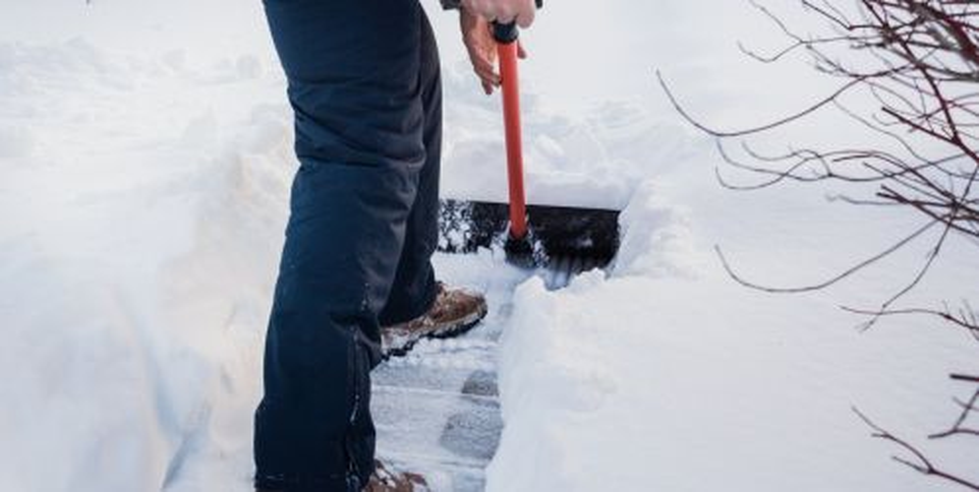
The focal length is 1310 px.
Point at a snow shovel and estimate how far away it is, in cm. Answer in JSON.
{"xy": [521, 219], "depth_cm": 308.5}
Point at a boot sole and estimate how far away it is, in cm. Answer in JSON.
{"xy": [441, 333], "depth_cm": 276.5}
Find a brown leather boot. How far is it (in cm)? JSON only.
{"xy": [437, 321], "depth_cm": 275.6}
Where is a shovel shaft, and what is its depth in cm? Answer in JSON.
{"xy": [514, 138], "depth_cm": 297.1}
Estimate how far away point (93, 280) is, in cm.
245.0
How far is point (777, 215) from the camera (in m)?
2.744
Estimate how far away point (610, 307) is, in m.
2.425
